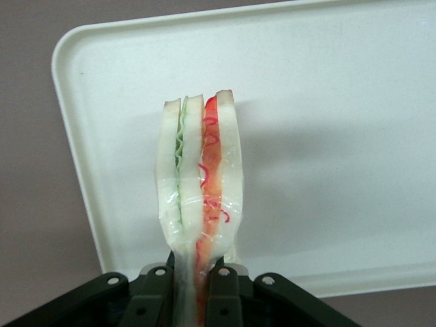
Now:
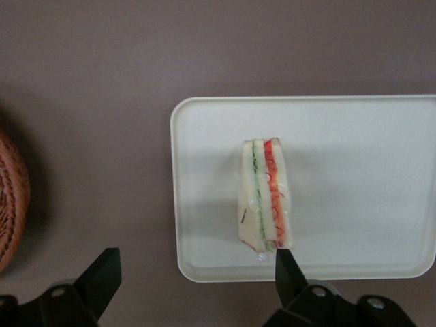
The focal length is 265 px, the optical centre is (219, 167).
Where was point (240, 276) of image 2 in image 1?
hidden
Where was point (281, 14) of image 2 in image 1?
out of view
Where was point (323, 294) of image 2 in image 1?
on the gripper
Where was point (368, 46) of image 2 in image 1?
out of view
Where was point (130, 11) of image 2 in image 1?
out of view
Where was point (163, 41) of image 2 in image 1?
out of view
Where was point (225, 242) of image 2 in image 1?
hidden
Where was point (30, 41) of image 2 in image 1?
out of view
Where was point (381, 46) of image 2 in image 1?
out of view
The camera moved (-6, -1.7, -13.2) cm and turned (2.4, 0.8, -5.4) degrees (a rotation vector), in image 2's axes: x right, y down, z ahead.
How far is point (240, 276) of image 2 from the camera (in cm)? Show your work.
Same point in image 1: hidden, so can't triangulate
Depth by eye ~ 39.6 cm
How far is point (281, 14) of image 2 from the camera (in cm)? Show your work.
Same point in image 1: out of view, so can't triangulate
Depth by eye ~ 32.7 cm
